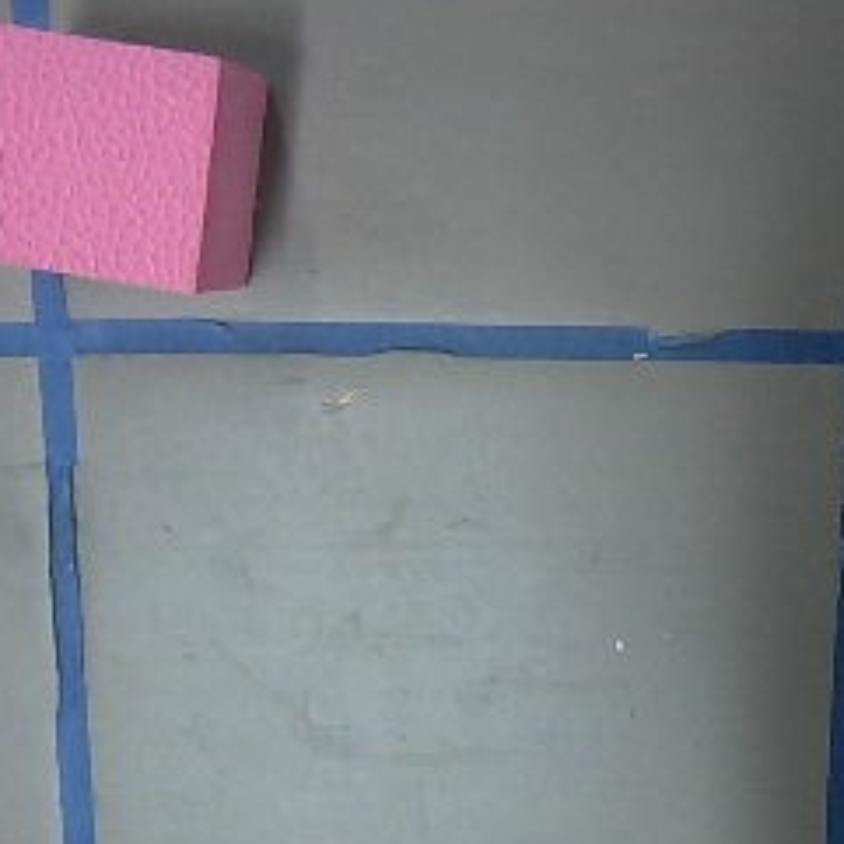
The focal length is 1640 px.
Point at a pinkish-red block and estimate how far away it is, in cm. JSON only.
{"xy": [110, 173], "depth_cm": 41.6}
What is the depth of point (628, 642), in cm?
50.7
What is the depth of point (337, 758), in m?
0.517
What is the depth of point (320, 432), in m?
0.493
